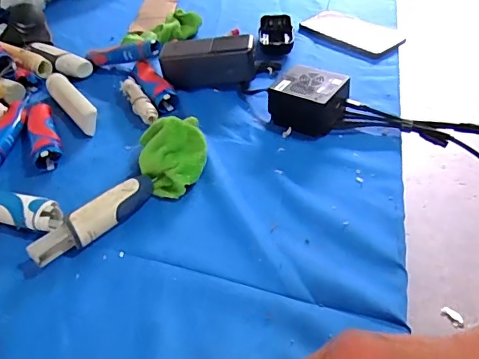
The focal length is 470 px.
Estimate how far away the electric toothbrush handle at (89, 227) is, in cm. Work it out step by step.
Edge pixels: (32, 259), (152, 181)
Physical size: about 14.0 cm
Size in pixels = sqrt((152 - 32)^2 + (259 - 181)^2) = 143 px
Depth = focal length * physical size / size in pixels = 470 * 14.0 / 143 = 46.0 cm
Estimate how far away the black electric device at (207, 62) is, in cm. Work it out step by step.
Edge pixels: (160, 67), (255, 57)
Physical size: about 13.3 cm
Size in pixels = sqrt((255 - 160)^2 + (67 - 57)^2) = 96 px
Depth = focal length * physical size / size in pixels = 470 * 13.3 / 96 = 65.1 cm
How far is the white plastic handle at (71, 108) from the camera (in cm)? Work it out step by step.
Edge pixels: (49, 76), (96, 128)
Physical size: about 9.4 cm
Size in pixels = sqrt((96 - 49)^2 + (128 - 76)^2) = 70 px
Depth = focal length * physical size / size in pixels = 470 * 9.4 / 70 = 63.1 cm
